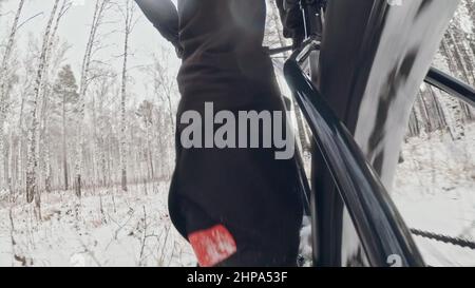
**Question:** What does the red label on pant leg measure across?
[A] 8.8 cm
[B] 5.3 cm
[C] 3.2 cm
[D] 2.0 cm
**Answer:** B

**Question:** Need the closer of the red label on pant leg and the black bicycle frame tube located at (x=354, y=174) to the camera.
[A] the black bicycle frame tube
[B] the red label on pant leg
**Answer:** A

